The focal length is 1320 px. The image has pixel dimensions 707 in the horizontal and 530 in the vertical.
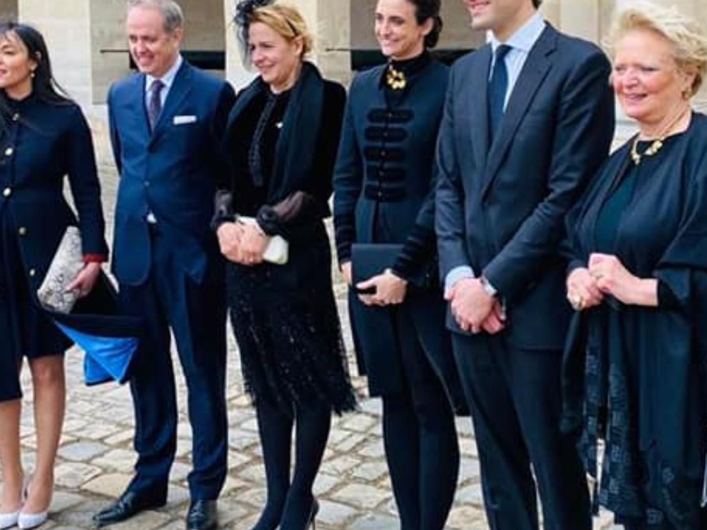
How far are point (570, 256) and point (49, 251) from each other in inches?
89.4

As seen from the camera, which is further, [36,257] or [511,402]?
[36,257]

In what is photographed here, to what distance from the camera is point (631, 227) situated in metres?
3.04

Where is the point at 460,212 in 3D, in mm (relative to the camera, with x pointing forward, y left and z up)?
(3704, -299, 149)

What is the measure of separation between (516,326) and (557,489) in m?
0.47

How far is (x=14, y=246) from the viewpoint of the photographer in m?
4.81

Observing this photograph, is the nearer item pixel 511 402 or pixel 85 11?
pixel 511 402

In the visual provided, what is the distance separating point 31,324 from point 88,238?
386 millimetres

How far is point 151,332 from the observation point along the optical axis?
5.01 meters

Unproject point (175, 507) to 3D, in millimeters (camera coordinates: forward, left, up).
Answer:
(5172, 701, -954)

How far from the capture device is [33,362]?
4953 millimetres

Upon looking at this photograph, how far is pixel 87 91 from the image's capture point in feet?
54.1

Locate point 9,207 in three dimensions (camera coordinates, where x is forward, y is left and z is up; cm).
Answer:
(479, 126, 21)

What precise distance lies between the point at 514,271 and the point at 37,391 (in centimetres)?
230

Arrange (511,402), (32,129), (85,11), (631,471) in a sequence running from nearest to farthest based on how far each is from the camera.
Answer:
(631,471) → (511,402) → (32,129) → (85,11)

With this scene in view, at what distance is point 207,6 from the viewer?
23.9m

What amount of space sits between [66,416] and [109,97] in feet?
6.60

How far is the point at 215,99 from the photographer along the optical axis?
4867mm

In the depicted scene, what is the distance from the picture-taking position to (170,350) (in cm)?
510

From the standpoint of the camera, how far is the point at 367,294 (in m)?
3.98

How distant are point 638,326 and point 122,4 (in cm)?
1462

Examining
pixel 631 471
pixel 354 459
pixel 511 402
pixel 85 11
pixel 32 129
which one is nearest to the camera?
pixel 631 471

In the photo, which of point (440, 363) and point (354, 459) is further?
point (354, 459)
